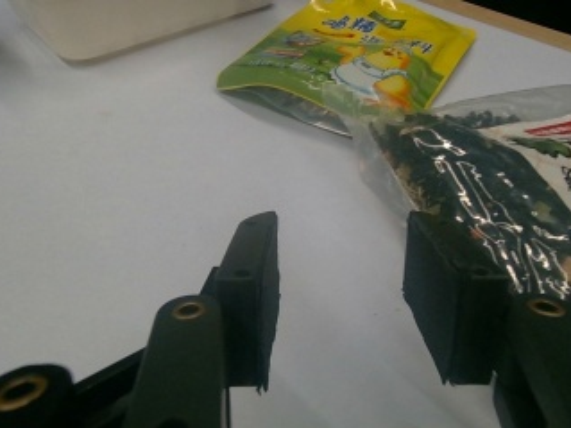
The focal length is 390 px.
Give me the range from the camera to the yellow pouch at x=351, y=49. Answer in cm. about 28.3 centimetres
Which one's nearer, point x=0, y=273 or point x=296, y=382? point x=296, y=382
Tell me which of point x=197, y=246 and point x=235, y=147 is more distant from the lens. point x=235, y=147
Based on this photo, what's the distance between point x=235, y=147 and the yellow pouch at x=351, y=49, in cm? about 11.9 centimetres
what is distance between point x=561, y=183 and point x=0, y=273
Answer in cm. about 26.5 centimetres
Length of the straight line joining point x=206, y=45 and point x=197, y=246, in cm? about 21.8 centimetres
